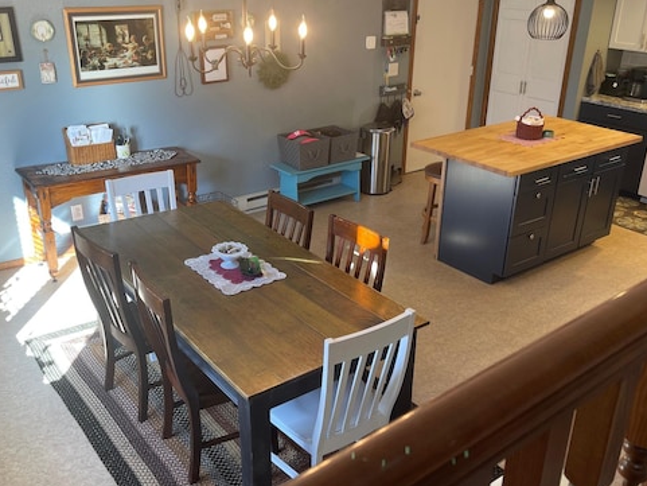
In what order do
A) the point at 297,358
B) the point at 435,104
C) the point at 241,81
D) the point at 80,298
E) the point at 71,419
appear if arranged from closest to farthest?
the point at 297,358, the point at 71,419, the point at 80,298, the point at 241,81, the point at 435,104

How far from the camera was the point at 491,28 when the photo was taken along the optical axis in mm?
6777

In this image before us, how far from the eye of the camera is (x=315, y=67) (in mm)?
5690

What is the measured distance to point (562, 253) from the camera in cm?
486

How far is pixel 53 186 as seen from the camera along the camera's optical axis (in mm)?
4150

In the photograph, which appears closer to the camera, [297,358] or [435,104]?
[297,358]

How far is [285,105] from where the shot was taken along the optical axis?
5.64 meters

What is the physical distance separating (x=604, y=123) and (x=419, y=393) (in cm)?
395

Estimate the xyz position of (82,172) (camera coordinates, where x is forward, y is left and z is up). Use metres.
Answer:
(4.36, 1.65, 0.48)

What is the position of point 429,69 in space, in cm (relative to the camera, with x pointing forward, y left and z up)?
(651, -109, 178)

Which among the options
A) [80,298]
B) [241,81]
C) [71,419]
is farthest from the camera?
[241,81]

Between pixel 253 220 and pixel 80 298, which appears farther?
pixel 80 298

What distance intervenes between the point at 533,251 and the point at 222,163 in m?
2.62

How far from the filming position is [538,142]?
4.59 meters

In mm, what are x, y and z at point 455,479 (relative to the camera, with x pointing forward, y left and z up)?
(510, -105, -189)

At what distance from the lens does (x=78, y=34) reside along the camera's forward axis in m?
4.42

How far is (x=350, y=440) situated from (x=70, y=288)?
269 centimetres

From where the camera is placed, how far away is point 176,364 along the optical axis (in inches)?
97.8

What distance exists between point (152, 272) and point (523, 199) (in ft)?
8.23

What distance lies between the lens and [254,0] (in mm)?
5126

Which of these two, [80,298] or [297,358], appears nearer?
[297,358]

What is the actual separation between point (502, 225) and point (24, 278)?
3.35 metres

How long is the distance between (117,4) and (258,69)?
1256mm
